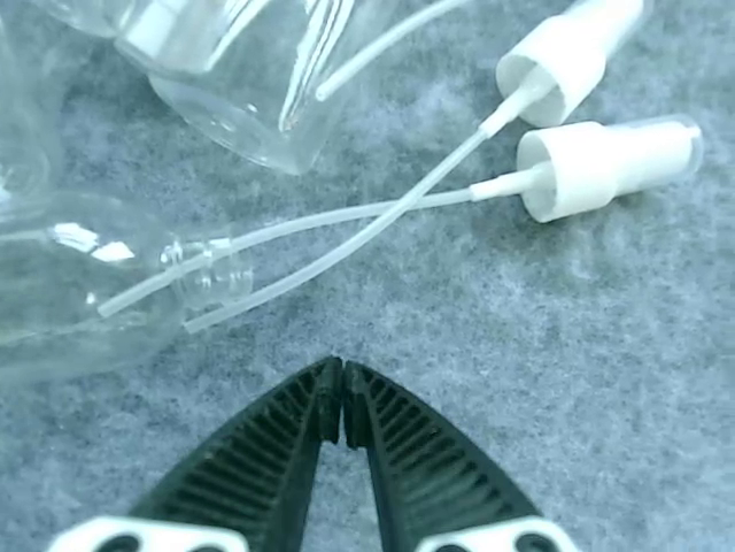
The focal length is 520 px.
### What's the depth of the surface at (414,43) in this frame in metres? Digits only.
0.150

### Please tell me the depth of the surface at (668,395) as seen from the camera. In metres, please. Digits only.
0.136

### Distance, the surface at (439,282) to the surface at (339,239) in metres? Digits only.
0.030

